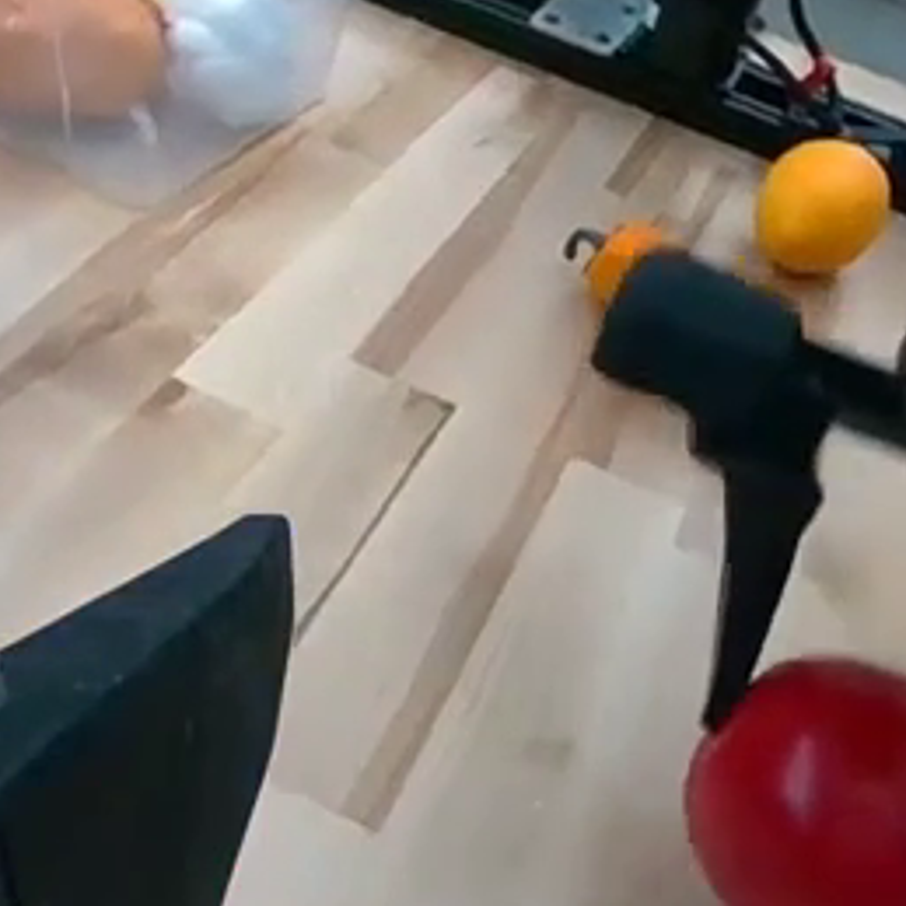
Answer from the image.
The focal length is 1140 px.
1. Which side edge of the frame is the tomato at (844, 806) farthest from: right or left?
left
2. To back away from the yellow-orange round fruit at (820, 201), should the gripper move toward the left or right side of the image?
left
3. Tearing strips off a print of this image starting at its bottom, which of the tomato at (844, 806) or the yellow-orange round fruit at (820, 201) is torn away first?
the tomato
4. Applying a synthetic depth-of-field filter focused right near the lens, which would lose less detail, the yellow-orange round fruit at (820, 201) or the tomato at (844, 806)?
the tomato
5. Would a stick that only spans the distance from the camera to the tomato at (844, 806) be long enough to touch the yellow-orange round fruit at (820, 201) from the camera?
no
